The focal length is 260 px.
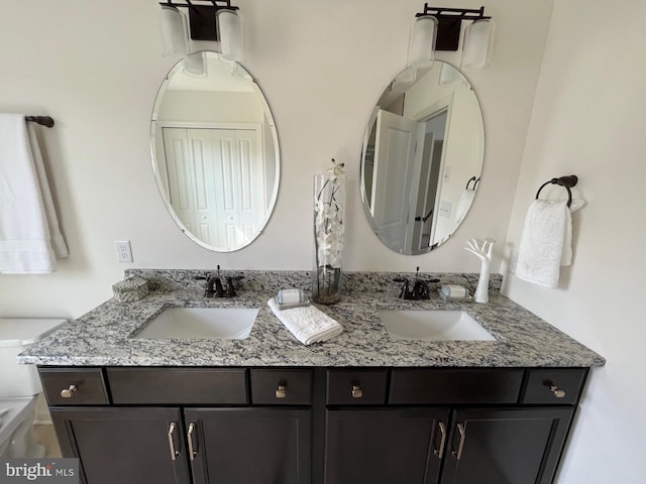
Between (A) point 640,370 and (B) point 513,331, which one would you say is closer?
(A) point 640,370

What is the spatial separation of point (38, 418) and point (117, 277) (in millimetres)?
1137

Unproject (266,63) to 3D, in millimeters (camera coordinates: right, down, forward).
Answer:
(-264, -845, 1207)

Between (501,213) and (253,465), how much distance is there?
66.6 inches

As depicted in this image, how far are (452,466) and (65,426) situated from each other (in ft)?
5.01

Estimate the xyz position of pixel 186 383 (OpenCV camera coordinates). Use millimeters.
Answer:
(-505, 524, 946)

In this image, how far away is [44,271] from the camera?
129 centimetres

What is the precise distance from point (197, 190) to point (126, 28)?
754 mm

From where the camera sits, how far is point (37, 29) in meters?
1.14

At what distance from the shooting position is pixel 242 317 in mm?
1304

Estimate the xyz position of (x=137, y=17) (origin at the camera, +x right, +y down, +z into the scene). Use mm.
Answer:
(-832, -1009, 1149)

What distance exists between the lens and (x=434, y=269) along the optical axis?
1468mm

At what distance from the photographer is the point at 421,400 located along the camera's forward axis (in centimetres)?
98

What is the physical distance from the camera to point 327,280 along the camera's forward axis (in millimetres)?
1296

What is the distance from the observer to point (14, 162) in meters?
1.19

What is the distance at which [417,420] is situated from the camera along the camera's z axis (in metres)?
1.00

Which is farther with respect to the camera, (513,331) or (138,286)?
(138,286)

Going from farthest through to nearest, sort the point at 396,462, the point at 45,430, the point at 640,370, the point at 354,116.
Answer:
the point at 45,430 → the point at 354,116 → the point at 396,462 → the point at 640,370

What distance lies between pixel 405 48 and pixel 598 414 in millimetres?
1706

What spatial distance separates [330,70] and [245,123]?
481 mm

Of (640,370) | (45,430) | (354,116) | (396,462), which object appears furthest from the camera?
(45,430)

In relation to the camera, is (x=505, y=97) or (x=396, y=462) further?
(x=505, y=97)

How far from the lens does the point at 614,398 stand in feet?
2.97
